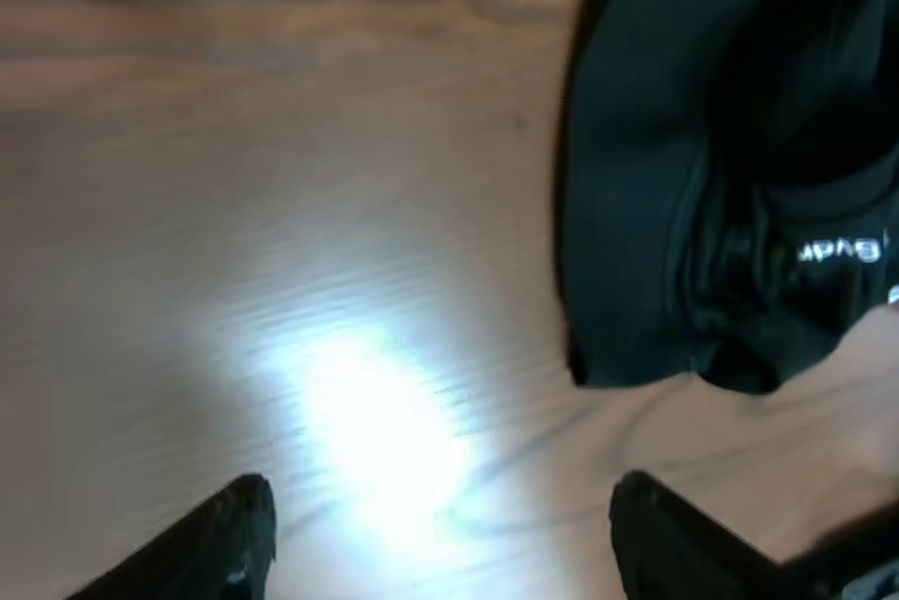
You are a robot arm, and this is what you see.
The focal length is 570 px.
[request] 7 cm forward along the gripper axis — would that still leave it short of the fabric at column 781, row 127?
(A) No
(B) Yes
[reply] B
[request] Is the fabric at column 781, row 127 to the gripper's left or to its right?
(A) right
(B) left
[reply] A
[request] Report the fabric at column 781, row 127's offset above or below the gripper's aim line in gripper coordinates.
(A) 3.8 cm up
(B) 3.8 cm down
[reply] A
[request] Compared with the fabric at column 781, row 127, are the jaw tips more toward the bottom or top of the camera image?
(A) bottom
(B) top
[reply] A
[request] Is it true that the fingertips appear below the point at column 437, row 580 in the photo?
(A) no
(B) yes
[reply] A
